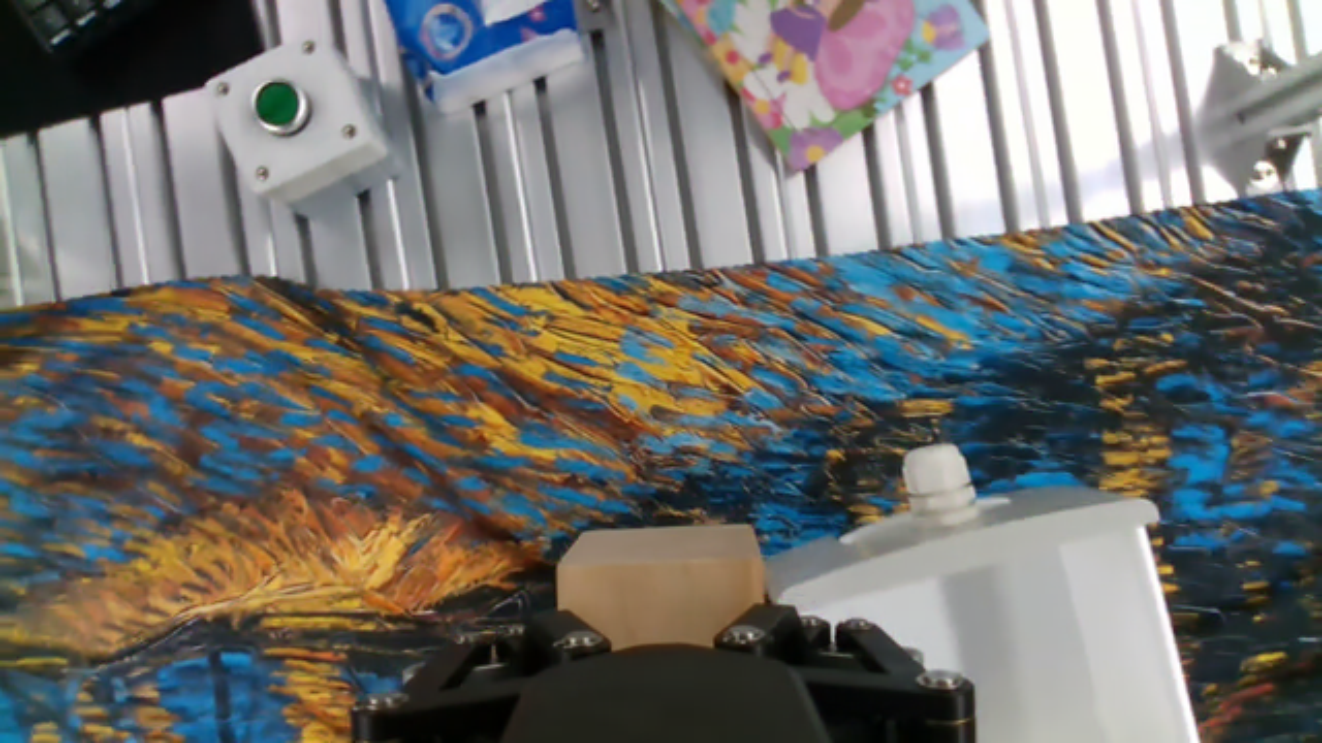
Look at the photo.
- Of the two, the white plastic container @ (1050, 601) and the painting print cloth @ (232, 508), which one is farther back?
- The painting print cloth.
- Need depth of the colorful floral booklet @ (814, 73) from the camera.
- About 58.8 centimetres.
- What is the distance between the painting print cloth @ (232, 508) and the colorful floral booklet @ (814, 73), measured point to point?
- About 45.5 centimetres.
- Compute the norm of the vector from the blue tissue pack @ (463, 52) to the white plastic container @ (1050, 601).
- About 45.0 centimetres.
